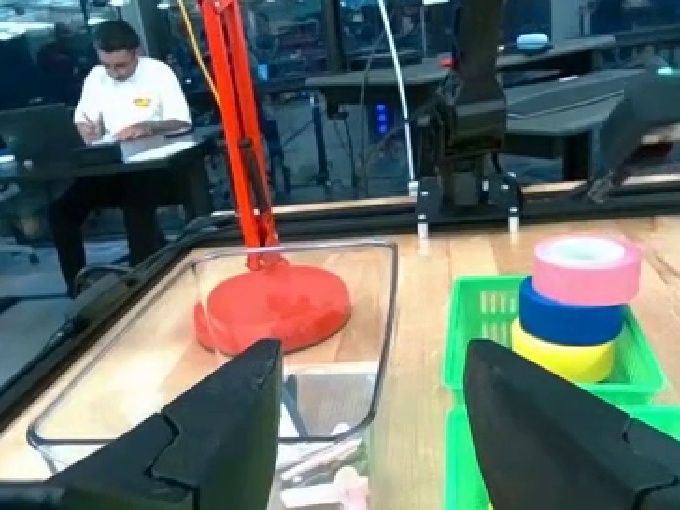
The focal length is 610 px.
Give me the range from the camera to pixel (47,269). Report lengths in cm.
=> 361.4 centimetres
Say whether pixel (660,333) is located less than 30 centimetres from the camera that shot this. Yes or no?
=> no
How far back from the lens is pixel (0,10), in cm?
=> 349.3 centimetres
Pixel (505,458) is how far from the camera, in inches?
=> 3.5 inches
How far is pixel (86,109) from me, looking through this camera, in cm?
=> 257.9 centimetres
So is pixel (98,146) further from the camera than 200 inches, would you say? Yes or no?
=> no
